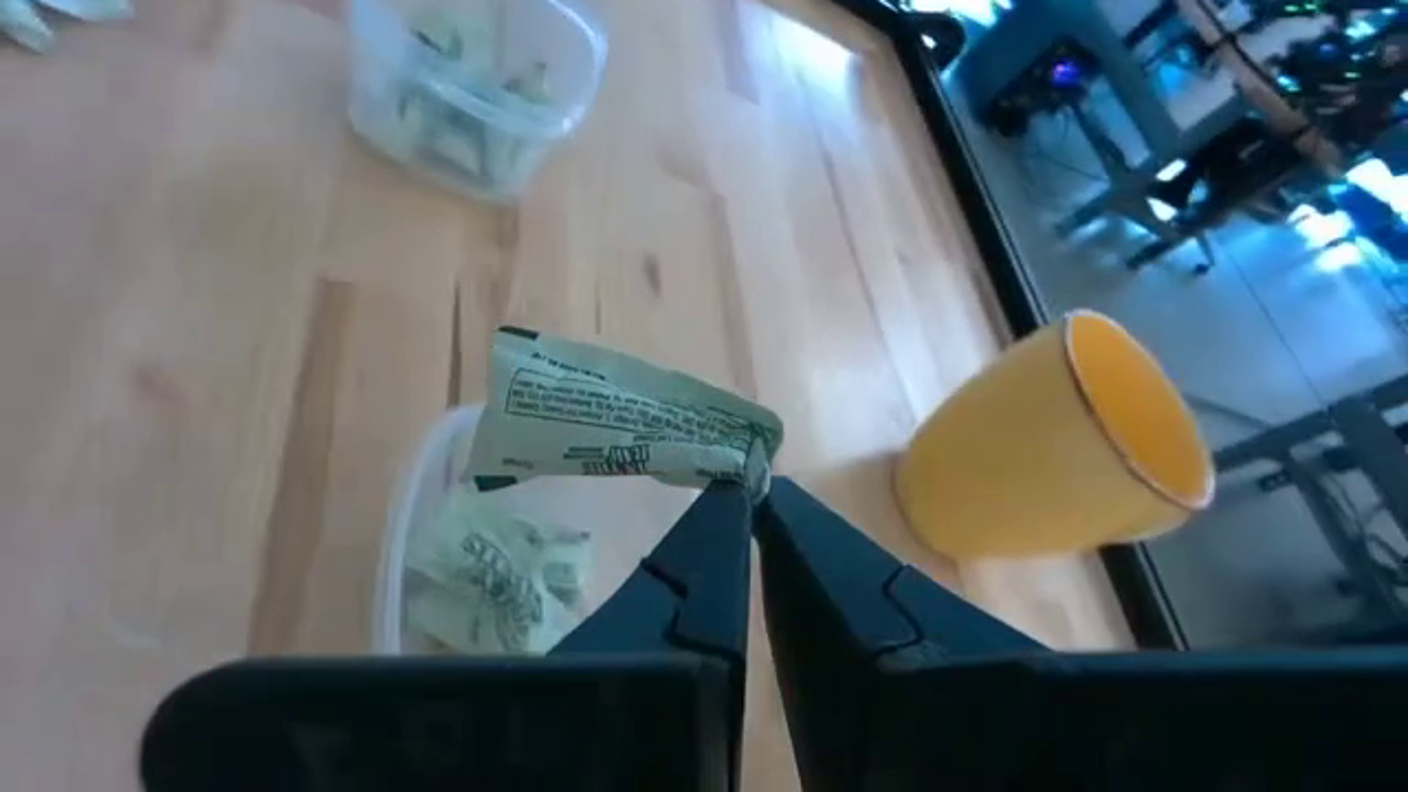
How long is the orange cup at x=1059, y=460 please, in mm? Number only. 121
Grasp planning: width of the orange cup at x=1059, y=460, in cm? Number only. 7.9
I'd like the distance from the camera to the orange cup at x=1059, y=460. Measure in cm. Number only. 25.6
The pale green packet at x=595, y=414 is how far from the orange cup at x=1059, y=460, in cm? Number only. 20.4
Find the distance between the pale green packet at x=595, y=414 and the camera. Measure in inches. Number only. 4.5
